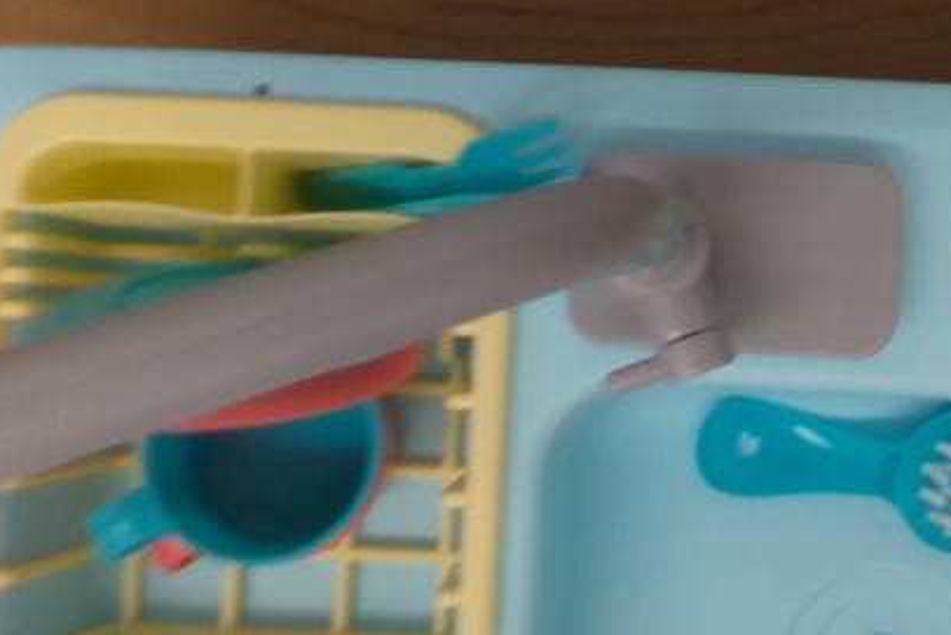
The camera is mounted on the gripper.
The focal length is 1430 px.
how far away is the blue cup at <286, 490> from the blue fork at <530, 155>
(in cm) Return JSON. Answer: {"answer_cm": 12.2}
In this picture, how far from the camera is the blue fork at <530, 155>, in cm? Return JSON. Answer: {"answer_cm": 35.0}
